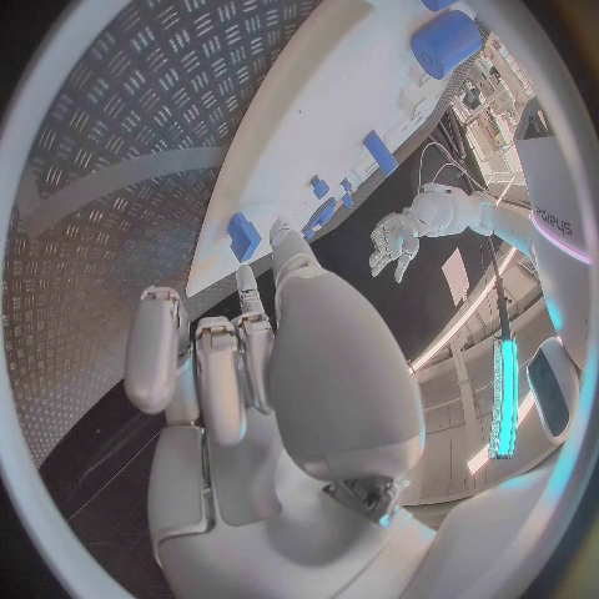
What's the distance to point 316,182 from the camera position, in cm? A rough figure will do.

Its depth is about 13 centimetres.

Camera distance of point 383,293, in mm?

Estimated at 1086 millimetres.

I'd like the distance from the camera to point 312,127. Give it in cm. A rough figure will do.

Roughly 8 centimetres.

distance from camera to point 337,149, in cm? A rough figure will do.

The depth is 11 centimetres.

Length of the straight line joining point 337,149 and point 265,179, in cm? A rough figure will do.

Close to 7 centimetres.

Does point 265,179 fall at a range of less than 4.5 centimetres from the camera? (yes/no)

no

